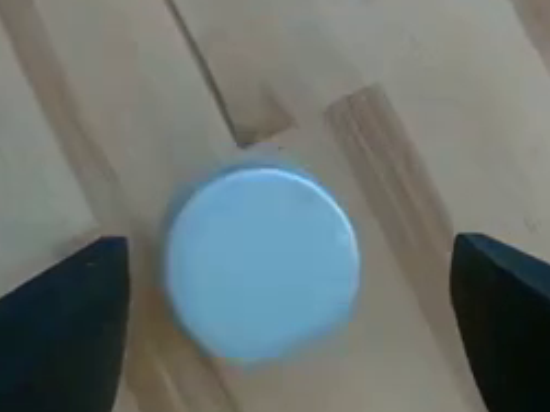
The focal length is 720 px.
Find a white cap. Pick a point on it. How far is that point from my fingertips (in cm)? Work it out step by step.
Where the fingertips would meet: at (308, 272), depth: about 10.9 cm
White cap: at (261, 261), depth: about 9.6 cm
Ahead = object depth - fingertip depth = 9.6 - 10.9 = -1.3 cm
Right of the fingertips: about -0.8 cm
Down from the fingertips: about -0.4 cm
Total distance = sqrt(ahead^2 + right^2 + down^2) = sqrt((-1.3)^2 + (-0.8)^2 + (-0.4)^2) = 1.6 cm
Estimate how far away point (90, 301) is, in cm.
8.3
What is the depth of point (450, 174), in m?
0.198
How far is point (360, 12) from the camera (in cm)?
20.1
